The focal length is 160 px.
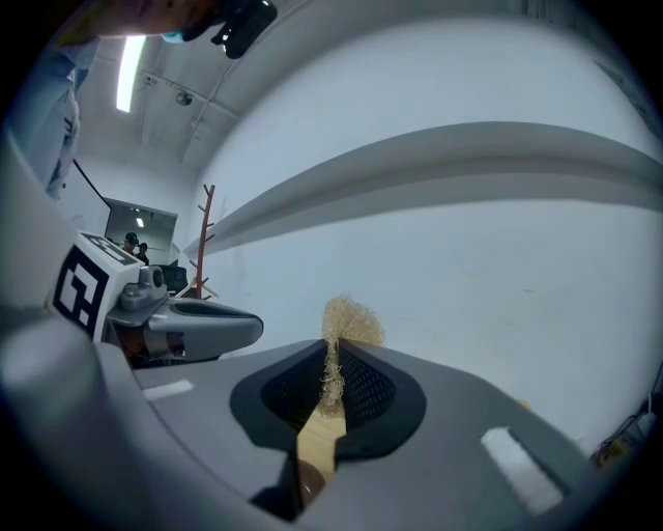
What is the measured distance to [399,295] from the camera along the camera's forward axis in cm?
45.3

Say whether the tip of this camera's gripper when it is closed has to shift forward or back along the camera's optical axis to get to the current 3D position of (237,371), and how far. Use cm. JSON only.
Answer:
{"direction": "back", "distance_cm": 5.1}

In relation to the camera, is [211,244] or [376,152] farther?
[211,244]

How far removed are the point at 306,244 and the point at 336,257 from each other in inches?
6.64

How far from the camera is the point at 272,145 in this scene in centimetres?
67.2

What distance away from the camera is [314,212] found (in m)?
0.67

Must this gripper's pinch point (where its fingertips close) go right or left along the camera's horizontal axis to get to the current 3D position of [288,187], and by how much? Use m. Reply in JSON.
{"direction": "left", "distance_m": 0.183}

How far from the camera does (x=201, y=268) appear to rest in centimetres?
80.7

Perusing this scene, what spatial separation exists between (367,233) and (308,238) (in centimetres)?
26.8

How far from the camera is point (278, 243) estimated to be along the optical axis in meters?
0.78

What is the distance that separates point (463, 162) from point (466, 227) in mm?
219

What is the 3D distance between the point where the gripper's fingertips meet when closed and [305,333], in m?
0.59

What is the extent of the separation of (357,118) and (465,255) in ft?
1.77

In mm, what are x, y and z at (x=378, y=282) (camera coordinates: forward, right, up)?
(491, 144, -66)

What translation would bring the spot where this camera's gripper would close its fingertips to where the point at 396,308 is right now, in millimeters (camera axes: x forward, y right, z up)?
(346, 199, -90)

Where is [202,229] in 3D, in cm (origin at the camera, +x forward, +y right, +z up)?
(82.9, -84.9, 21.0)

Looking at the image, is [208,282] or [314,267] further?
[208,282]

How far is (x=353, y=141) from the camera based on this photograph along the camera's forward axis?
15.91 inches

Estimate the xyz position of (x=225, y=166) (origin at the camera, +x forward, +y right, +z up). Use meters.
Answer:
(1.112, -0.975, 0.860)

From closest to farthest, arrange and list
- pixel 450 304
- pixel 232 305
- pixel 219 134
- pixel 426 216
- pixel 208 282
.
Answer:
1. pixel 450 304
2. pixel 426 216
3. pixel 232 305
4. pixel 208 282
5. pixel 219 134

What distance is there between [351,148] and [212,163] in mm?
2193

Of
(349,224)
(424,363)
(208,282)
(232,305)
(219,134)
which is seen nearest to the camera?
(424,363)

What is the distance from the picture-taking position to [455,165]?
1.230 ft

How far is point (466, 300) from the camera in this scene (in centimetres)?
34.7

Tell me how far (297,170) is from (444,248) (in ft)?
1.83

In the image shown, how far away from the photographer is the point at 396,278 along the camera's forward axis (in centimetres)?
46.3

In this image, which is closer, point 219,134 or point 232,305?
point 232,305
